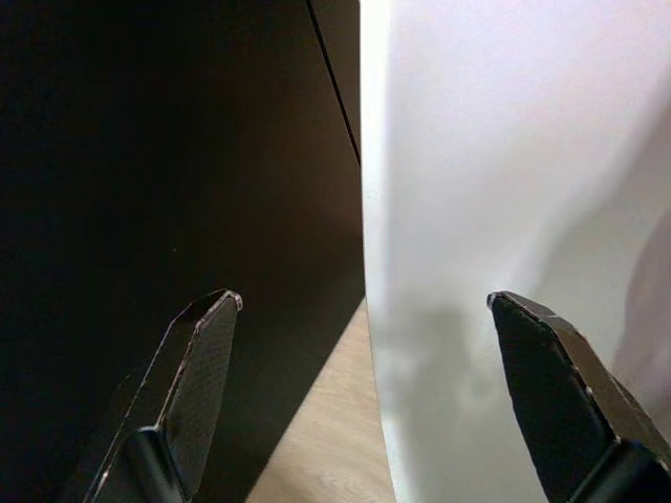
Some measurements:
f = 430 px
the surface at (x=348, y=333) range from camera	83.9 centimetres
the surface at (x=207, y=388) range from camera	8.6 centimetres
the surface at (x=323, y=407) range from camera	79.5 centimetres
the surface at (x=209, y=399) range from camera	8.7 centimetres
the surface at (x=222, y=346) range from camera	10.0 centimetres
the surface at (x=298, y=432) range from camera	78.7 centimetres
